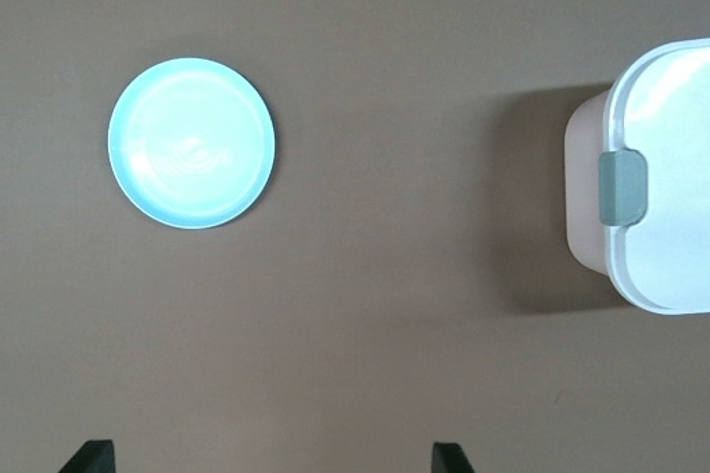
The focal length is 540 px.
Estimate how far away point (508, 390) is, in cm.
65.6
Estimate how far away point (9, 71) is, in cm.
60.1
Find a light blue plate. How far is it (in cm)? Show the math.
Pixel: (189, 131)
Edges: (191, 58), (191, 228)
Size in the image = 228 - 58 = 170 px
Physical size ≈ 18.5 cm
Depth = focal length · physical size / size in the image = 540 · 18.5 / 170 = 58.8 cm
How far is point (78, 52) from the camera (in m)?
0.598
